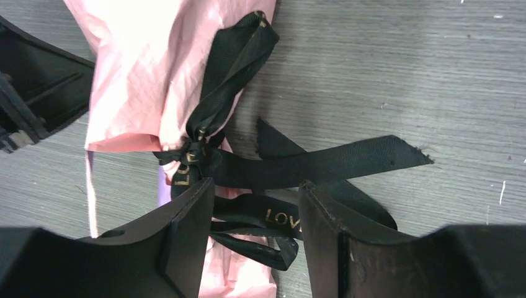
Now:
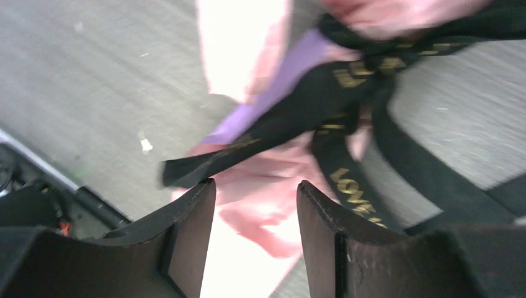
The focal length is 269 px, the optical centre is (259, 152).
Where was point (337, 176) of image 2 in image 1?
hidden
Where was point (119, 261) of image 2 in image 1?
on the gripper
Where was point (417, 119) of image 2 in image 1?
hidden
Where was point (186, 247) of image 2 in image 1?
on the gripper
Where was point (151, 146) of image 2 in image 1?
hidden
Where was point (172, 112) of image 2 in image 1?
[67, 217]
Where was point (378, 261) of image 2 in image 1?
on the gripper
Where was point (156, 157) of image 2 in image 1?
hidden
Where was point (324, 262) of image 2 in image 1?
on the gripper
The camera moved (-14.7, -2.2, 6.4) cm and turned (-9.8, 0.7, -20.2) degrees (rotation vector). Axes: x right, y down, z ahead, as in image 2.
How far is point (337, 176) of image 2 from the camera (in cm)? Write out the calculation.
Same point in image 1: hidden, so can't triangulate
Estimated depth: about 17.0 cm
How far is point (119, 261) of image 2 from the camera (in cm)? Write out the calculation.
Same point in image 1: it moves with the camera, so can't triangulate
Estimated depth: about 4.9 cm
